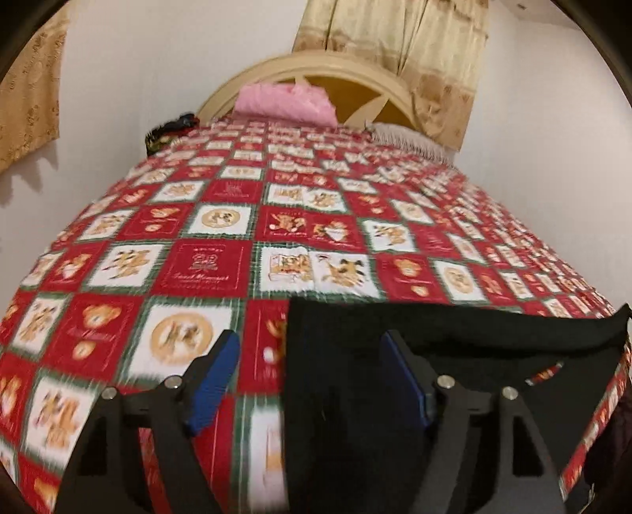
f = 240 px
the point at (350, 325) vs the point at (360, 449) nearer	point at (360, 449)
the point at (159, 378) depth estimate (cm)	13.8
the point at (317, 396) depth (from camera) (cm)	15.4
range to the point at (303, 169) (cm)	52.7
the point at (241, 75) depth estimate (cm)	114.5
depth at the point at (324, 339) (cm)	18.9
